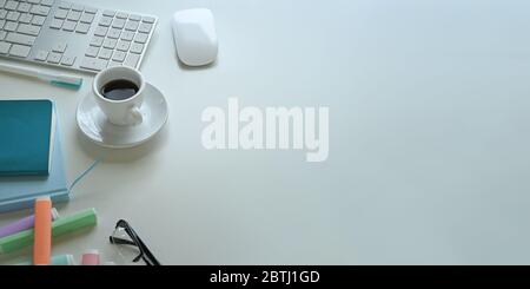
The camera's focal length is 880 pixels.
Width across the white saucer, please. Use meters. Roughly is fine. It measures about 0.12 m.
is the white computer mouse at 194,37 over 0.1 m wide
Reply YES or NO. NO.
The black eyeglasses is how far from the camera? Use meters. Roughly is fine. The black eyeglasses sits about 1.04 m away.
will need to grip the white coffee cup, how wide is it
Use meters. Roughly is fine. Around 0.06 m, I'd say.
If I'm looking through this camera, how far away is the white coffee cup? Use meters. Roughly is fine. Approximately 1.09 m.
